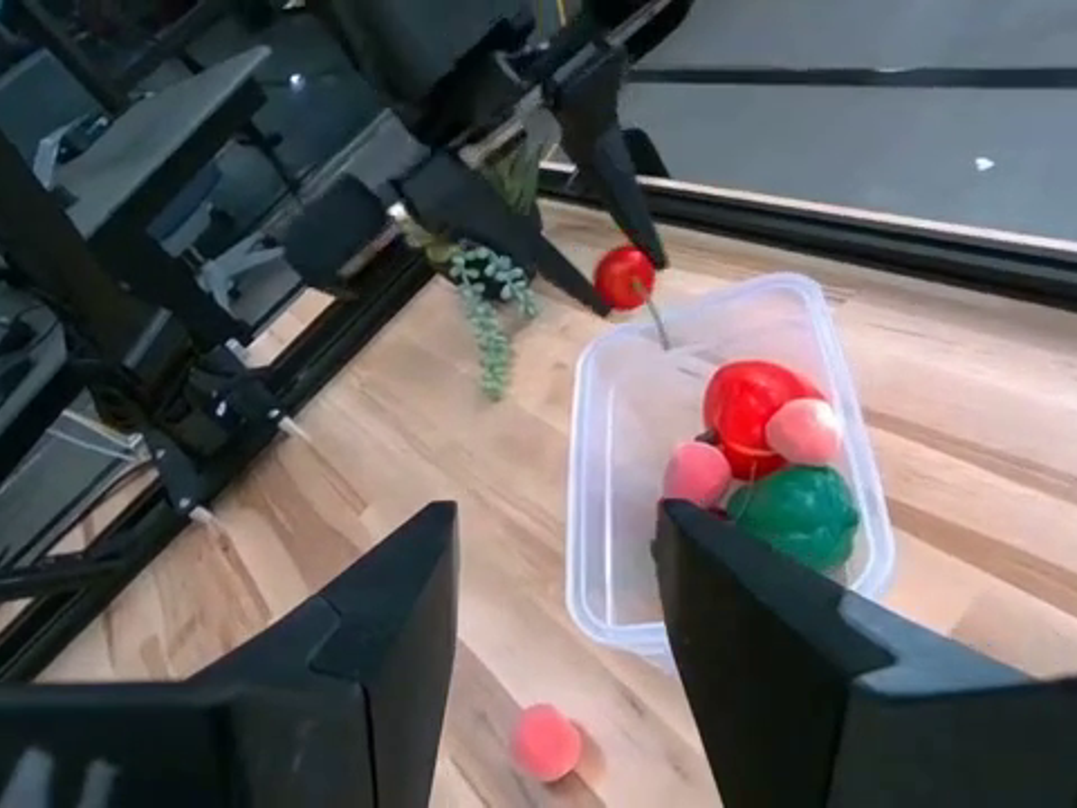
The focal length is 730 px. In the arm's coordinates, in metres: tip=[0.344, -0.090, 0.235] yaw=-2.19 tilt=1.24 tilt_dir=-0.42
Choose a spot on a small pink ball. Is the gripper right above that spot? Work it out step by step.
Small pink ball: at (802, 429)
Going straight down, the gripper lands: below the picture
Offset right in the picture ≈ 0.034 m
Offset up in the picture ≈ 0.158 m
Picture right, in the arm's axes = (cos(yaw), sin(yaw)) = (cos(-2.19), sin(-2.19)) = (-0.580, -0.814)
Picture up, in the arm's axes = (-sin(yaw), cos(yaw)) = (0.814, -0.580)
Move = offset right · picture right + offset up · picture up = 0.034 · (-0.580, -0.814) + 0.158 · (0.814, -0.580) = (0.109, -0.119) m
New position = tip + move = (0.344, -0.090) + (0.109, -0.119) = (0.453, -0.209) m
Distance to move = √(0.109² + (-0.119)²) = 0.161 m
Lined up (within 0.02 m)? 0.161 ≥ 0.02, so no
